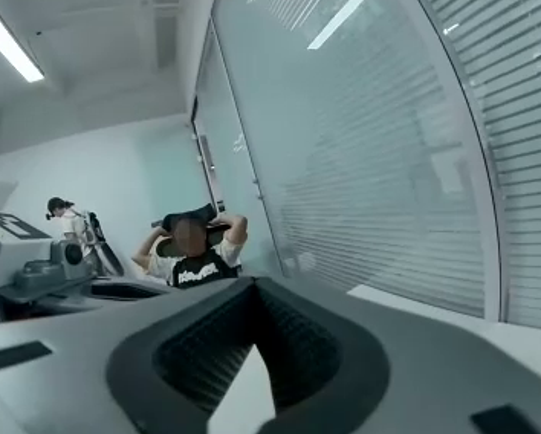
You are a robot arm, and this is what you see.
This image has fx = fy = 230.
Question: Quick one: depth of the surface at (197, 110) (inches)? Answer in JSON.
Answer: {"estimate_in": 106}

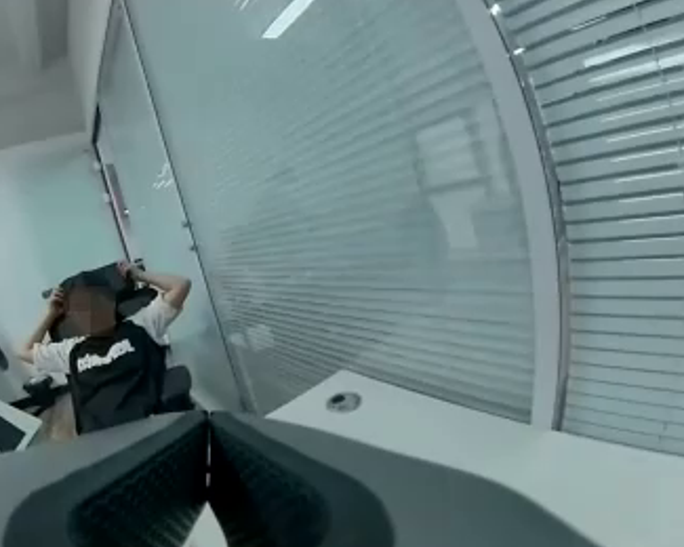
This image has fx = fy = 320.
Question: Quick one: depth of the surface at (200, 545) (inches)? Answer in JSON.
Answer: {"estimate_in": 13}

